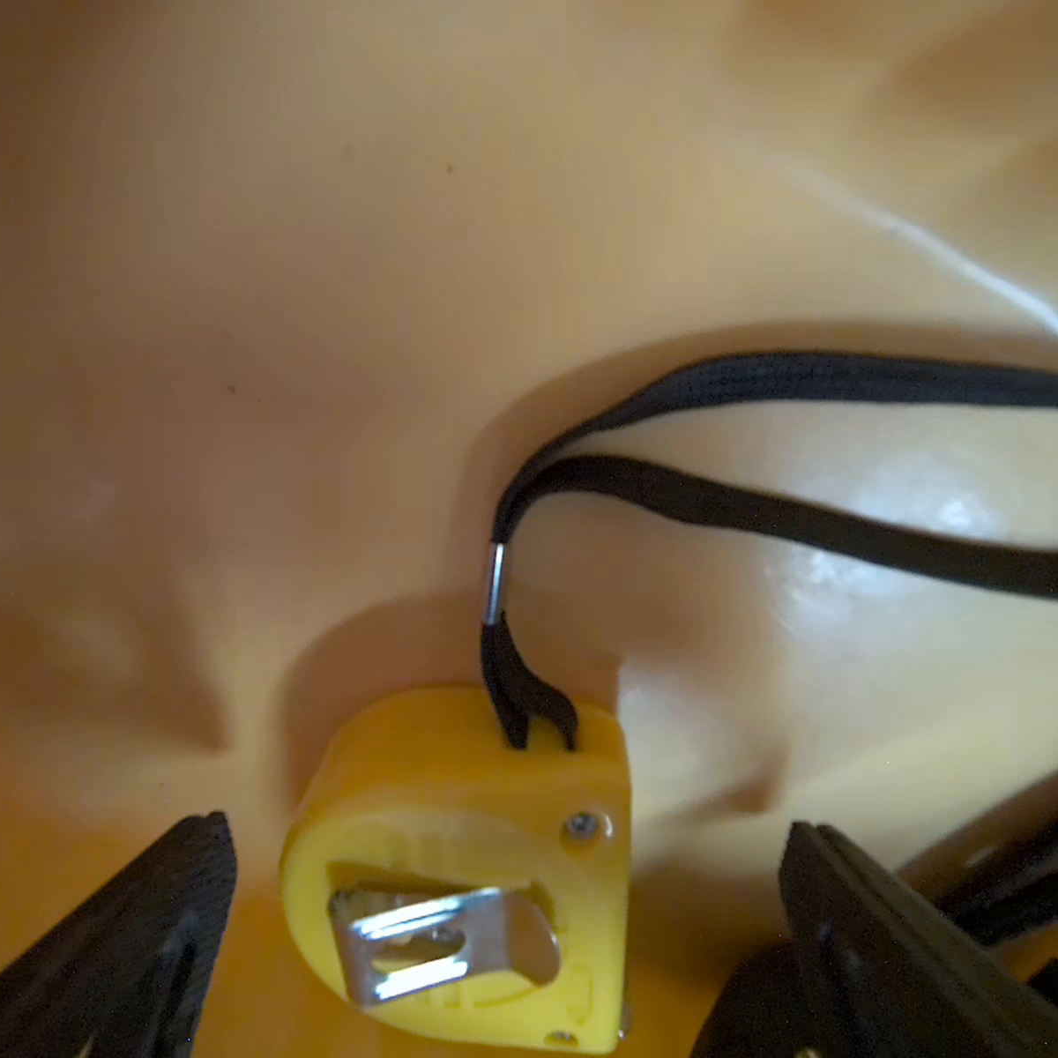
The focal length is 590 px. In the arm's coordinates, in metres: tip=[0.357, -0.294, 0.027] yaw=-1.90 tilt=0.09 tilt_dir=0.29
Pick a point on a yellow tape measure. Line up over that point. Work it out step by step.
Yellow tape measure: at (425, 798)
Spot straight below the gripper: (516, 854)
Error right in the image ~ -0.012 m
Error up in the image ~ 0.022 m
Image right, in the arm's axes = (cos(yaw), sin(yaw)) = (cos(-1.90), sin(-1.90)) = (-0.323, -0.946)
Image up, in the arm's axes = (-sin(yaw), cos(yaw)) = (0.946, -0.323)
Move = error right * image right + error up * image up = -0.012 * (-0.323, -0.946) + 0.022 * (0.946, -0.323) = (0.025, 0.004) m
Target = tip + move = (0.357, -0.294) + (0.025, 0.004) = (0.382, -0.290) m
Length of the move = sqrt(0.025**2 + 0.004**2) = 0.025 m
Lined up before the move (within 0.02 m)? 0.025 >= 0.02, so no
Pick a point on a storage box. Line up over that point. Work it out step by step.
Storage box: at (150, 366)
Spot straight below the gripper: (516, 854)
Error right in the image ~ -0.049 m
Error up in the image ~ 0.071 m
Image right, in the arm's axes = (cos(yaw), sin(yaw)) = (cos(-1.90), sin(-1.90)) = (-0.323, -0.946)
Image up, in the arm's axes = (-sin(yaw), cos(yaw)) = (0.946, -0.323)
Move = error right * image right + error up * image up = -0.049 * (-0.323, -0.946) + 0.071 * (0.946, -0.323) = (0.083, 0.023) m
Target = tip + move = (0.357, -0.294) + (0.083, 0.023) = (0.440, -0.271) m
Length of the move = sqrt(0.083**2 + 0.023**2) = 0.086 m
Lined up before the move (within 0.02 m)? 0.086 >= 0.02, so no
